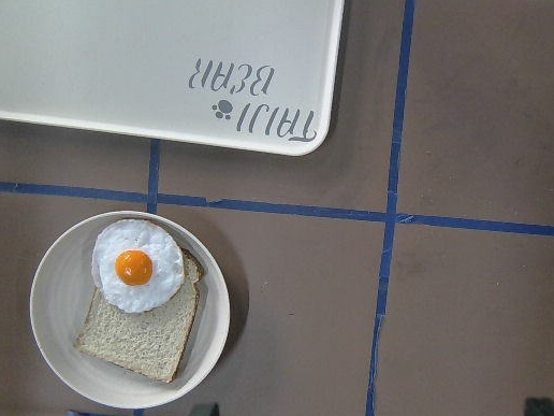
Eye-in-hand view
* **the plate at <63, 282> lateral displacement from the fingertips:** left 29 cm
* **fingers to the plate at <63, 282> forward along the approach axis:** 34 cm
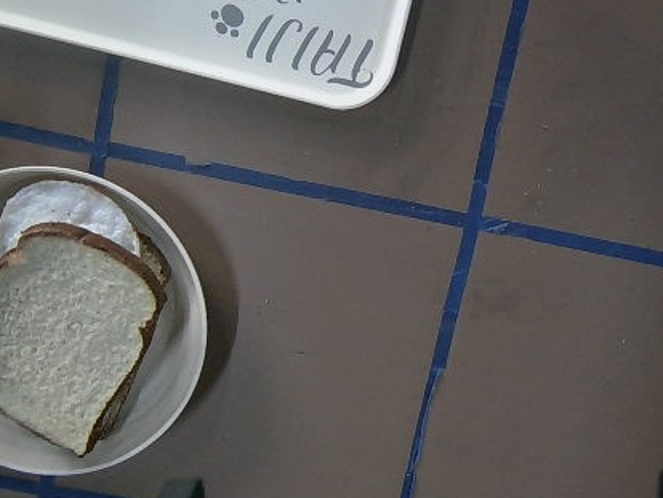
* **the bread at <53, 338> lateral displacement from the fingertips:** left 21 cm
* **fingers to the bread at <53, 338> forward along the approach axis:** 29 cm
